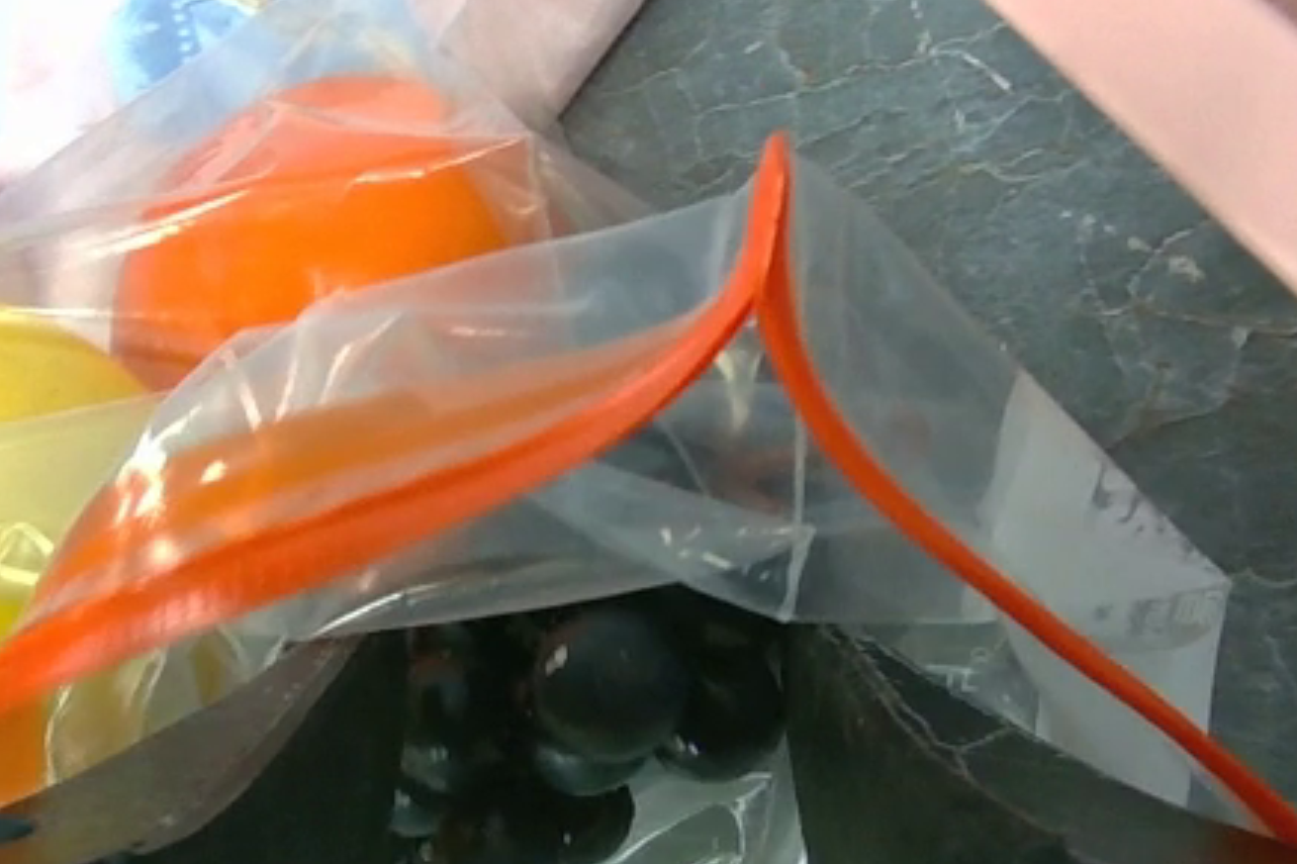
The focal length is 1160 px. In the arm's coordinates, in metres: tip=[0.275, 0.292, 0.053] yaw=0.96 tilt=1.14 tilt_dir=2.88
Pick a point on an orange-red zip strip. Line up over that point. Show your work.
Orange-red zip strip: at (336, 500)
Going straight down, the gripper lands at: (590, 603)
Error right in the picture ≈ 0.002 m
Error up in the picture ≈ 0.009 m
Picture right, in the arm's axes = (cos(yaw), sin(yaw)) = (cos(0.96), sin(0.96)) = (0.574, 0.819)
Picture up, in the arm's axes = (-sin(yaw), cos(yaw)) = (-0.819, 0.574)
Move = error right · picture right + error up · picture up = 0.002 · (0.574, 0.819) + 0.009 · (-0.819, 0.574) = (-0.006, 0.007) m
Goal = tip + move = (0.275, 0.292) + (-0.006, 0.007) = (0.269, 0.299) m
Length of the move = √((-0.006)² + 0.007²) = 0.009 m
Already lined up (within 0.02 m)? 0.009 < 0.02, so yes
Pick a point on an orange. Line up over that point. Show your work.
Orange: at (310, 200)
Going straight down, the gripper lands at: (590, 603)
Error right in the picture ≈ -0.037 m
Error up in the picture ≈ 0.057 m
Picture right, in the arm's axes = (cos(yaw), sin(yaw)) = (cos(0.96), sin(0.96)) = (0.574, 0.819)
Picture up, in the arm's axes = (-sin(yaw), cos(yaw)) = (-0.819, 0.574)
Move = error right · picture right + error up · picture up = -0.037 · (0.574, 0.819) + 0.057 · (-0.819, 0.574) = (-0.068, 0.002) m
Goal = tip + move = (0.275, 0.292) + (-0.068, 0.002) = (0.207, 0.294) m
Length of the move = √((-0.068)² + 0.002²) = 0.068 m
Already lined up (within 0.02 m)? 0.068 ≥ 0.02, so no
